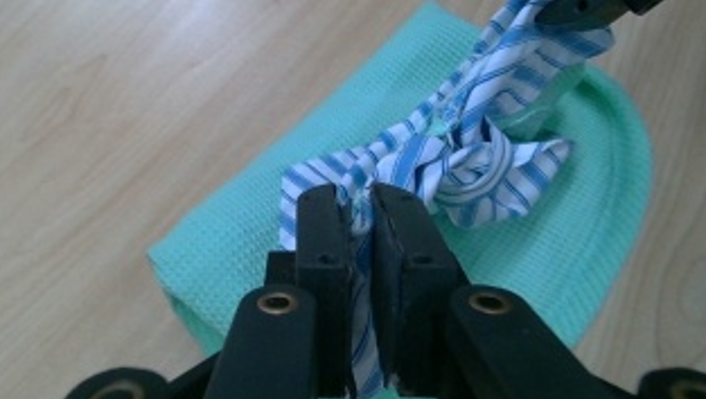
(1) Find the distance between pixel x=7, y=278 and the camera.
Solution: 19.3 cm.
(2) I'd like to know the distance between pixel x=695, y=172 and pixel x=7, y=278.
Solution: Close to 27.5 cm.
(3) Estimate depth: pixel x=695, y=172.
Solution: Around 19.3 cm.
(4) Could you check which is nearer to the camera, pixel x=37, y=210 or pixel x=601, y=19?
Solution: Pretty sure it's pixel x=601, y=19.
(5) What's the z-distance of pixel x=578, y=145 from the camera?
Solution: Looks like 19.6 cm.
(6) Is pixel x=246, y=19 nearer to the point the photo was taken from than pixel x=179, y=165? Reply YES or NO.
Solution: NO
